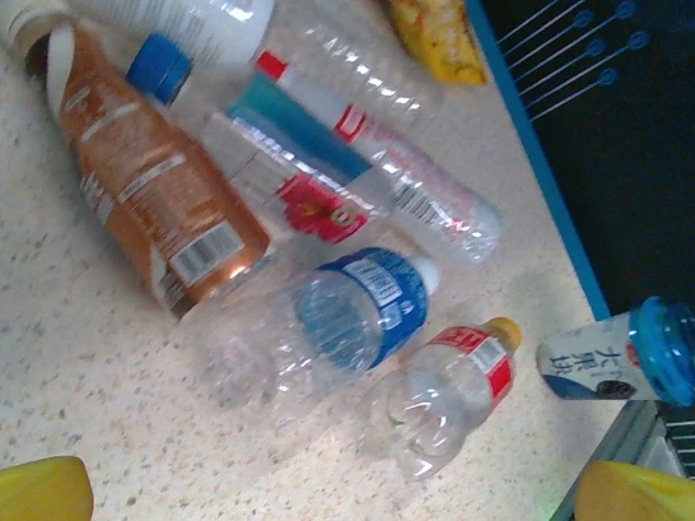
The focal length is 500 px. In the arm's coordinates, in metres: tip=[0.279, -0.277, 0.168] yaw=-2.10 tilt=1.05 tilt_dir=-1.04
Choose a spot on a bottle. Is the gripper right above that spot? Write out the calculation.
Bottle: at (424, 406)
Where the gripper would land: (90, 494)
Offset right in the picture ≈ 0.149 m
Offset up in the picture ≈ 0.048 m
Picture right, in the arm's axes = (cos(yaw), sin(yaw)) = (cos(-2.10), sin(-2.10)) = (-0.505, -0.863)
Picture up, in the arm's axes = (-sin(yaw), cos(yaw)) = (0.863, -0.505)
Move = offset right × picture right + offset up × picture up = 0.149 × (-0.505, -0.863) + 0.048 × (0.863, -0.505) = (-0.034, -0.153) m
Goal = tip + move = (0.279, -0.277) + (-0.034, -0.153) = (0.245, -0.430) m
Length of the move = √((-0.034)² + (-0.153)²) = 0.157 m
Lined up (within 0.02 m)? 0.157 ≥ 0.02, so no
